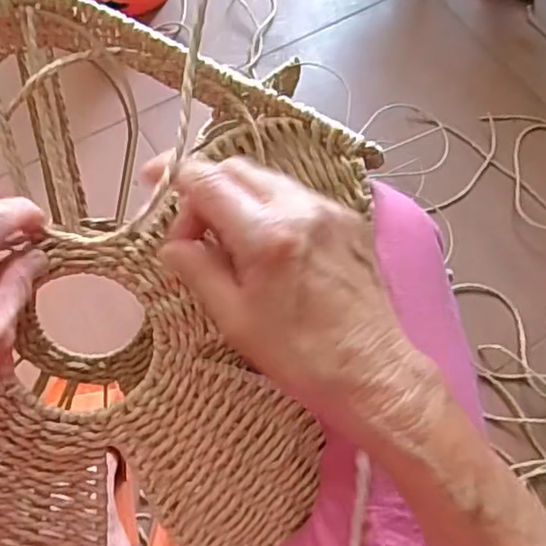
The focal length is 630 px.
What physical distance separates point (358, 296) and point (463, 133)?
79.6 cm

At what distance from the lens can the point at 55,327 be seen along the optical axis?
2.532 feet

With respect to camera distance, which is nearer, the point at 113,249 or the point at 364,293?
the point at 364,293

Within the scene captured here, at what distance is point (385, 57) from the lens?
3.397ft

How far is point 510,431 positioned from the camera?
0.846 metres

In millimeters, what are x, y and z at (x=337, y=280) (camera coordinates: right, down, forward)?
(26, 2, 273)

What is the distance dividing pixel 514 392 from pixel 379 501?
1.887 feet

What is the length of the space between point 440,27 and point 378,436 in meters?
0.940

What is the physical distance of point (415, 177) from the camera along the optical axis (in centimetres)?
94.1

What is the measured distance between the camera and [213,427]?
0.369 metres

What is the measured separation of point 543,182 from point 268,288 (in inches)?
32.74

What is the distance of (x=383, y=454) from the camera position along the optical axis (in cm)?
27.5

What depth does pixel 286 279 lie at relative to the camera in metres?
0.265

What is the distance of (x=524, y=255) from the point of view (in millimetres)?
937

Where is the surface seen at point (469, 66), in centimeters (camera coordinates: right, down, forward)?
(30.1, -32.4, 100.5)

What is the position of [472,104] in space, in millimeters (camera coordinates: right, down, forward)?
(303, -264, 1001)

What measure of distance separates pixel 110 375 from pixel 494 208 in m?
0.689

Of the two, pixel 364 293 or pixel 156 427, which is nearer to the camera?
pixel 364 293

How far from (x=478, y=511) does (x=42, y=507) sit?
0.751 feet

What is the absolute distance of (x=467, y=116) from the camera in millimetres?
999
